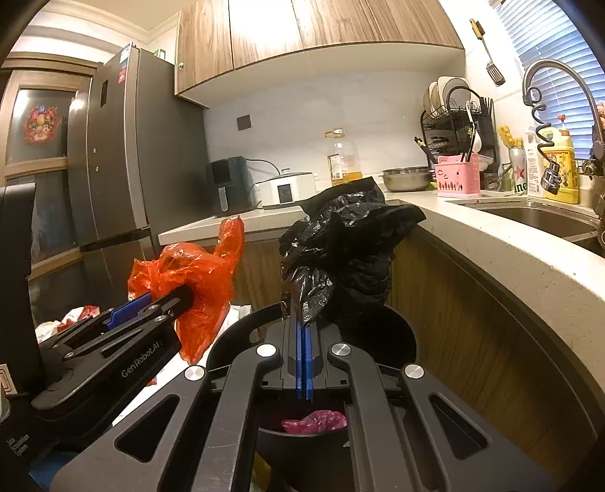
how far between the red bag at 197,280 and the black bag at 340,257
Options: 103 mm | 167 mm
103 mm
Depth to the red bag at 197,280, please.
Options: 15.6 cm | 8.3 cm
15.6 cm
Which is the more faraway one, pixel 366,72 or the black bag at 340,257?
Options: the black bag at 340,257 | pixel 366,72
pixel 366,72
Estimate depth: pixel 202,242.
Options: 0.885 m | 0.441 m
0.885 m
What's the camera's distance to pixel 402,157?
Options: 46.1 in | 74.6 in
46.1 in
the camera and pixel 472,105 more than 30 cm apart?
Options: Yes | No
Yes
